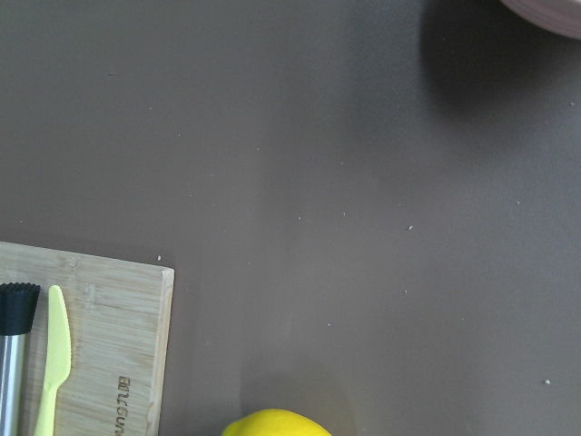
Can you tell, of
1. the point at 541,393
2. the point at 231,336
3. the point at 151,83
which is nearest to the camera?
the point at 541,393

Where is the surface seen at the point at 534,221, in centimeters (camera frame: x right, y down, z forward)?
(15.4, 0.3, 26.7)

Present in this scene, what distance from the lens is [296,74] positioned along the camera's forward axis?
0.311m

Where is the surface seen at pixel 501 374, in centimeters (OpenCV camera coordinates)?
(13.5, 10.2, 26.9)

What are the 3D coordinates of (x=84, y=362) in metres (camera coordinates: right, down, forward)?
(-0.163, 0.115, 0.330)

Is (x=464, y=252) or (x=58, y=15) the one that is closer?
(x=464, y=252)

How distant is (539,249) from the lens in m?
0.266

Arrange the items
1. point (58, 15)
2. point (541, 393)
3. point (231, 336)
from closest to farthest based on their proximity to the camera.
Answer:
point (541, 393)
point (231, 336)
point (58, 15)

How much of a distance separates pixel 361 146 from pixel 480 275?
0.384ft

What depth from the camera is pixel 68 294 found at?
1.103 feet

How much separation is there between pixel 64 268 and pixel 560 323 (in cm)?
36.0

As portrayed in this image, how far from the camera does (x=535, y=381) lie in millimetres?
264

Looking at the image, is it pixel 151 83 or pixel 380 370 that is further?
pixel 151 83

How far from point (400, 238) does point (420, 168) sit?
4.9cm

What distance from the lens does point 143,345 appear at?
0.318 m

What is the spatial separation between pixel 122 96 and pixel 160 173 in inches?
2.95

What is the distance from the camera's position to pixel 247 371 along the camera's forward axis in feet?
1.029

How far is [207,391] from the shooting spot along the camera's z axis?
0.321 m

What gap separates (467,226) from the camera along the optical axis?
0.909ft

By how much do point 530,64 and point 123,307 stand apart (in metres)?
0.334

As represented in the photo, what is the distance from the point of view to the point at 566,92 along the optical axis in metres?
0.264

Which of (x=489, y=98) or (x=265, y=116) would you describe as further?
(x=265, y=116)

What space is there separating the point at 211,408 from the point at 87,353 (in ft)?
0.351
